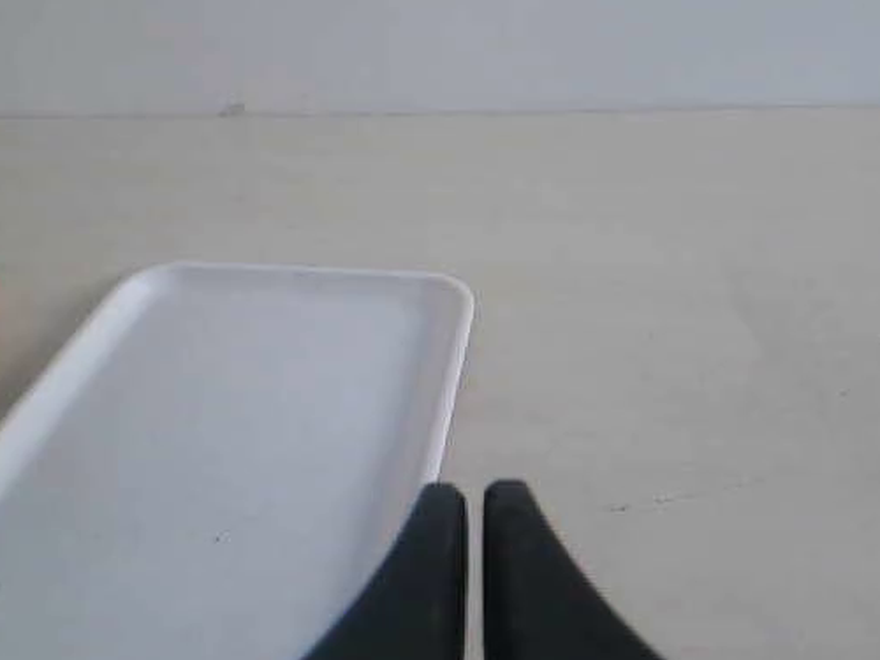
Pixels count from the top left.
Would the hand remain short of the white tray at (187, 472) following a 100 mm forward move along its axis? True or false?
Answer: True.
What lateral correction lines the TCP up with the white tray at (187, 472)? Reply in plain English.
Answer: To line the gripper up with the white tray at (187, 472), it needs to move 125 mm to the left.
